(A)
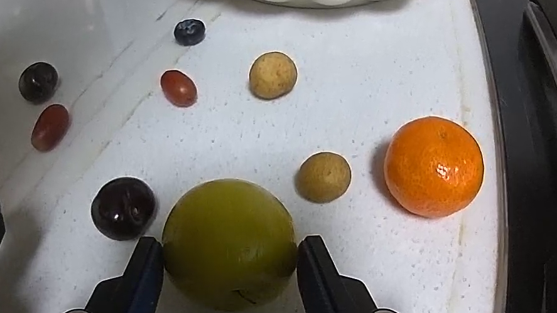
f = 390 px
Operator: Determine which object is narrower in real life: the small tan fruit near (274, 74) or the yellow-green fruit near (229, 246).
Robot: the small tan fruit
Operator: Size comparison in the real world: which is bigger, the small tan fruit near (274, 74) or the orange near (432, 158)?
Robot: the orange
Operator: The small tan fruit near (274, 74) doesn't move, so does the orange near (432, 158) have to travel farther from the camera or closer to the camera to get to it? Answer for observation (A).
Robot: farther
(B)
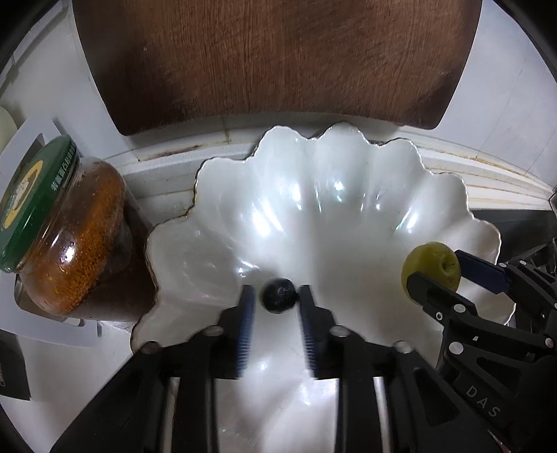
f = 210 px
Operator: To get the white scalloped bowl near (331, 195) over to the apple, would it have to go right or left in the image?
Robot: right
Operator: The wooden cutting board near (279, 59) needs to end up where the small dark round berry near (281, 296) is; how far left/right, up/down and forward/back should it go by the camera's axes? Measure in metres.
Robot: right by 0.001 meters; down by 0.138 meters; forward by 0.021 meters
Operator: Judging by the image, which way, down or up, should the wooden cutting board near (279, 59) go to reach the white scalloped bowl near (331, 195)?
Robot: down
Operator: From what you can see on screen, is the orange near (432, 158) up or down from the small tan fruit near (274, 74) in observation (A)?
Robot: down
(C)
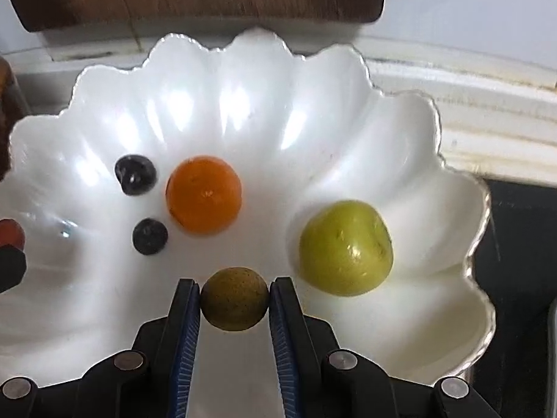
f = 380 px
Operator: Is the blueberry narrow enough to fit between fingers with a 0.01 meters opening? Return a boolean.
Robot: false
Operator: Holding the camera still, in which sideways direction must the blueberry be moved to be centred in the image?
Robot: right
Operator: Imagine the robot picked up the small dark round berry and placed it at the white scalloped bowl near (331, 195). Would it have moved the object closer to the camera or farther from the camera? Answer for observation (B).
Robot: farther
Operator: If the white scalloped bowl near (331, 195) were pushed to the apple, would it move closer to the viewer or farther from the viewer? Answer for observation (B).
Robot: closer
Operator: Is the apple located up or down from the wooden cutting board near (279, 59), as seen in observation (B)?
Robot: down
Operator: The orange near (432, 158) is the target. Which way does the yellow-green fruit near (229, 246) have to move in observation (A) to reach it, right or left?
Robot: right
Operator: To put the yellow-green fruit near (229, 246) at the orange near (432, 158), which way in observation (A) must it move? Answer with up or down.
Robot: up
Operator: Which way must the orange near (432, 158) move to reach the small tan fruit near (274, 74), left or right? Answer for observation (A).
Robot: left
